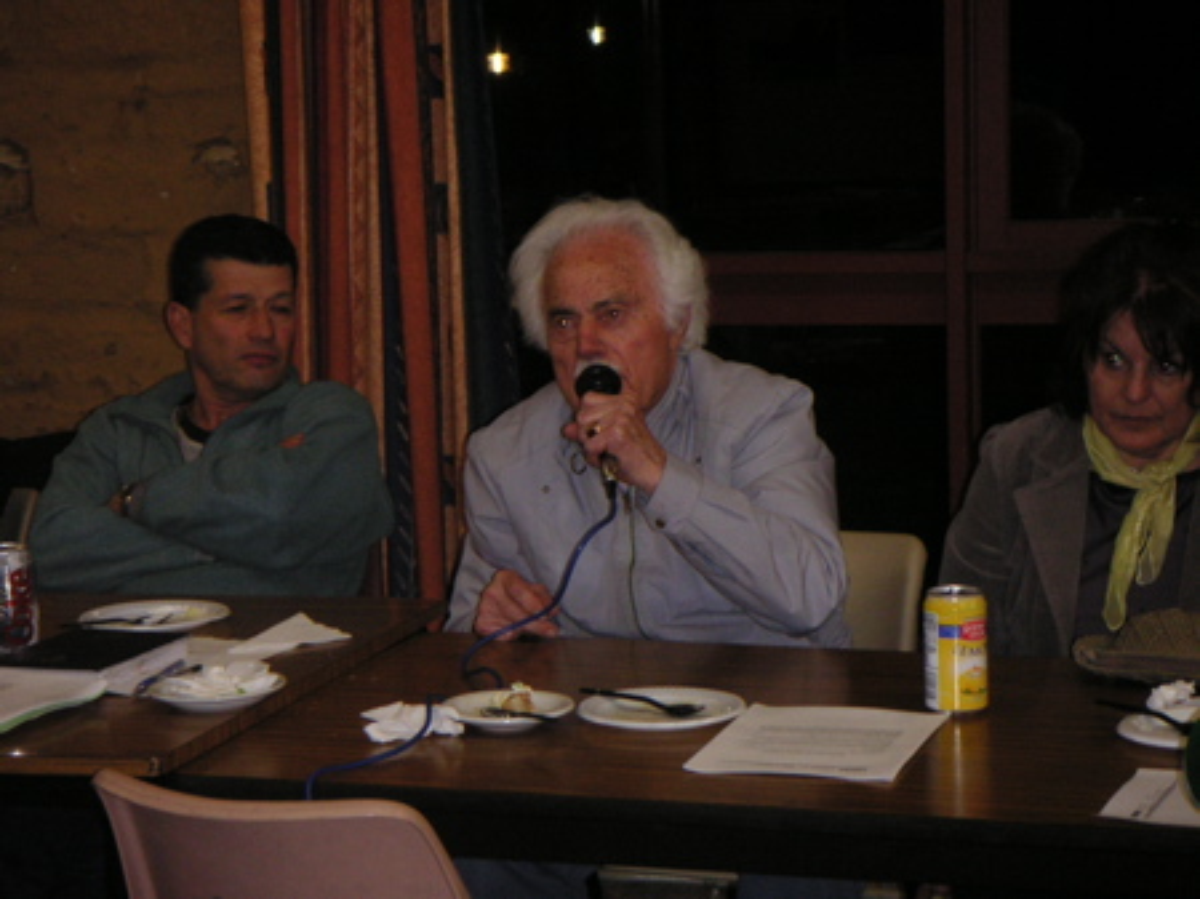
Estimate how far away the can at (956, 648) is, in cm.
386.4
